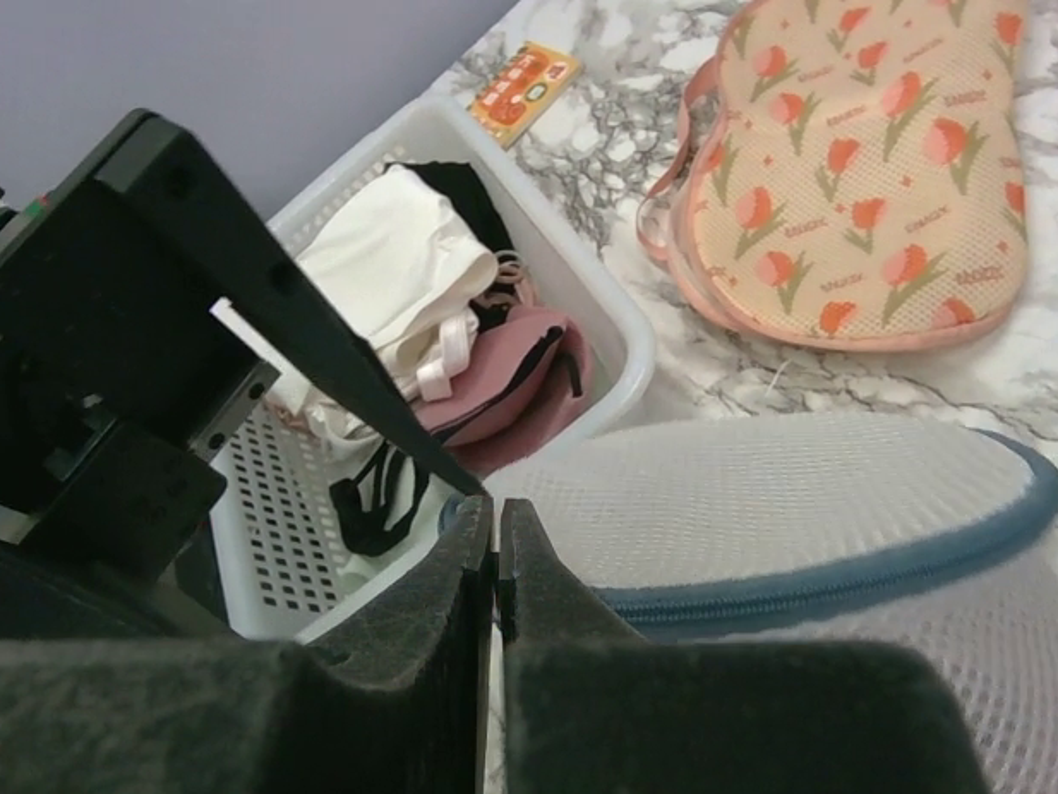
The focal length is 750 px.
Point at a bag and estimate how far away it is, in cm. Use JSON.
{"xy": [846, 230], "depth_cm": 41.6}
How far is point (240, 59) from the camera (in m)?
0.708
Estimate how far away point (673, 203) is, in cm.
47.0
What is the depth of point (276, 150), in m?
0.772
